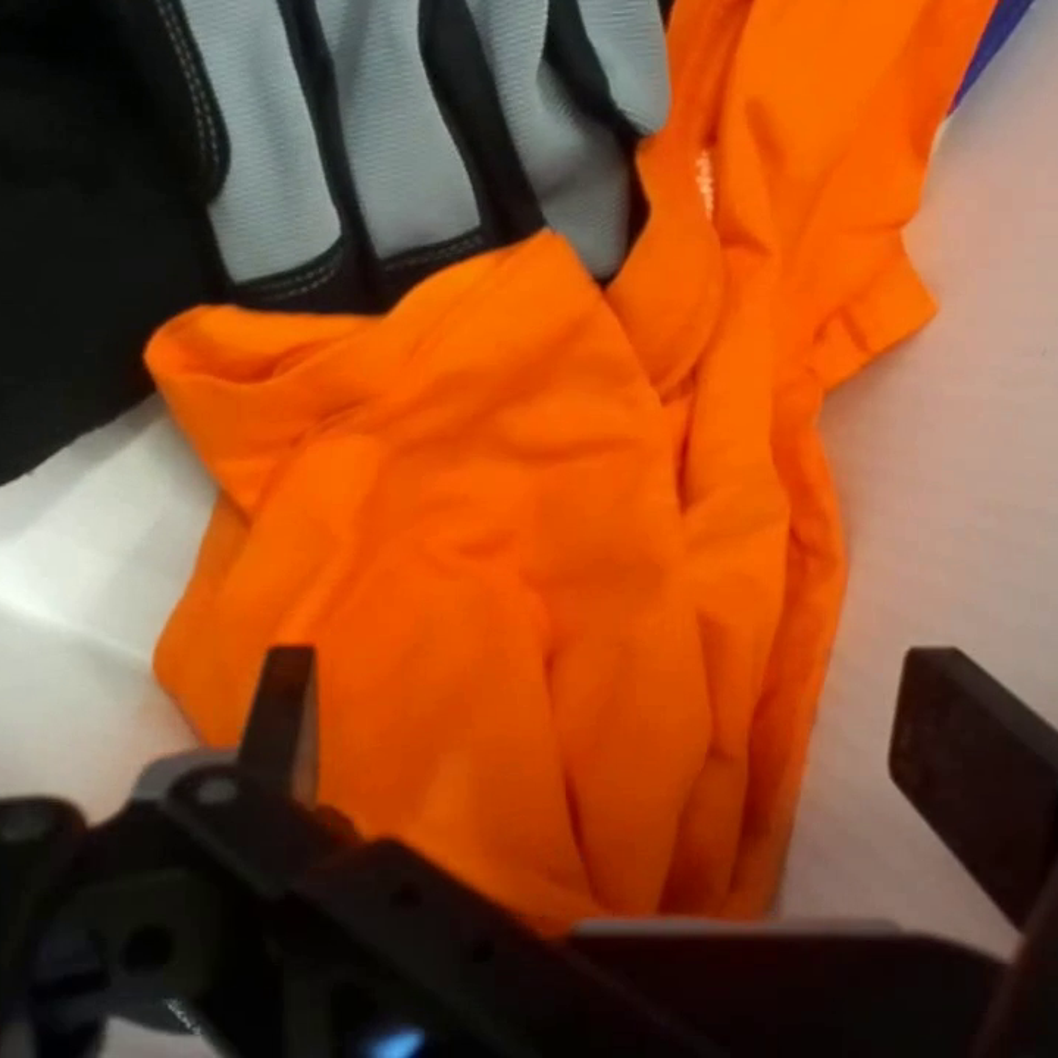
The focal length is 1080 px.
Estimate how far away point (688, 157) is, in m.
0.216
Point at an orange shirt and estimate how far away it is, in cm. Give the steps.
Pixel: (528, 512)
Edge pixels: (200, 308), (827, 479)
Apparent size = sqrt((827 - 200)^2 + (479 - 308)^2) = 650 px
Real size: about 13.1 cm
Depth = focal length * real size / apparent size = 1080 * 13.1 / 650 = 21.8 cm
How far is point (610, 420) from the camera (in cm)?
21.1
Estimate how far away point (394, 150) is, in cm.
19.9
